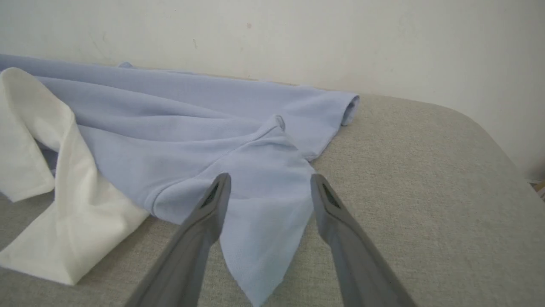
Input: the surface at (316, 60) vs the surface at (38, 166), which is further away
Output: the surface at (316, 60)
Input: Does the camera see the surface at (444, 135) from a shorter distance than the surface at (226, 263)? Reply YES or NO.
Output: NO
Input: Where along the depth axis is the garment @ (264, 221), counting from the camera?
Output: 15.4 centimetres
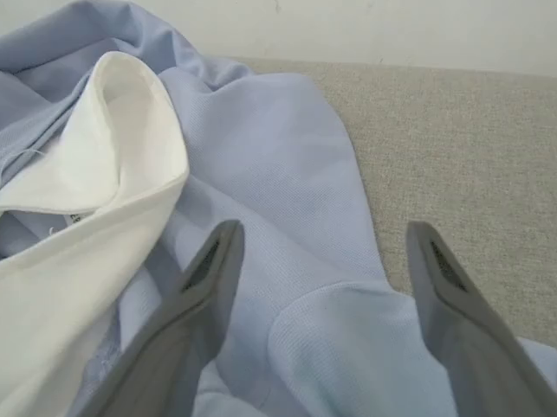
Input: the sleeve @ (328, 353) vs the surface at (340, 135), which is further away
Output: the surface at (340, 135)
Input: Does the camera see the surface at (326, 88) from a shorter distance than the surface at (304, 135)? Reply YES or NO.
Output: NO
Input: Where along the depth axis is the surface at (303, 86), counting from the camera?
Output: 25.5 centimetres
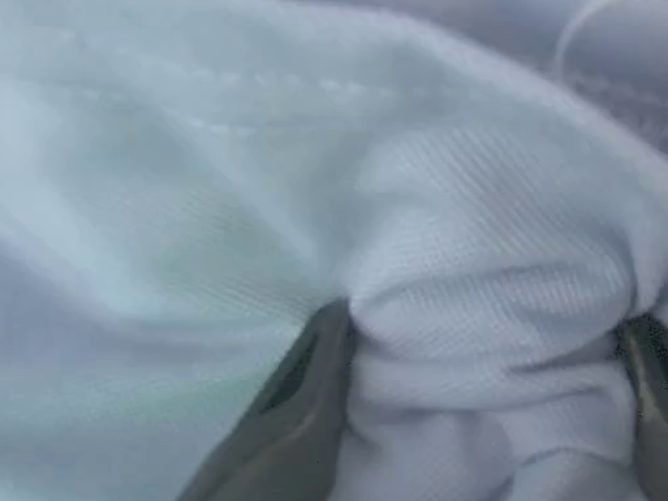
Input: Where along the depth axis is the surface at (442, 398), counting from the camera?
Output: 9.2 centimetres
